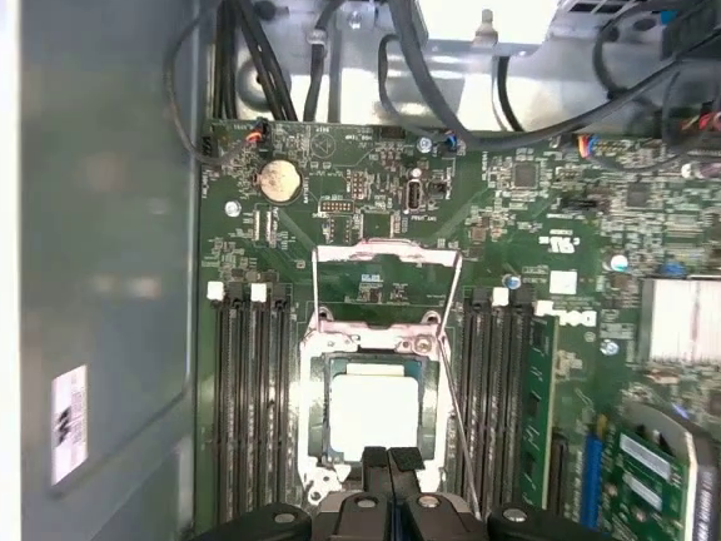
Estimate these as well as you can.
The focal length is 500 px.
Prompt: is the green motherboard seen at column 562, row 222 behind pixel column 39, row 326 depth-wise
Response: Yep.

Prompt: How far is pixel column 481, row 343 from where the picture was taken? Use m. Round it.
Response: About 0.25 meters.

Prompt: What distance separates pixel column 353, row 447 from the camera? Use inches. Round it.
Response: 10 inches, roughly.

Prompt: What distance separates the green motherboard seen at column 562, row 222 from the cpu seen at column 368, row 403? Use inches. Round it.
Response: That's roughly 5 inches.

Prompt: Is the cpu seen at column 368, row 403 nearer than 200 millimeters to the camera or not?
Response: Nope.

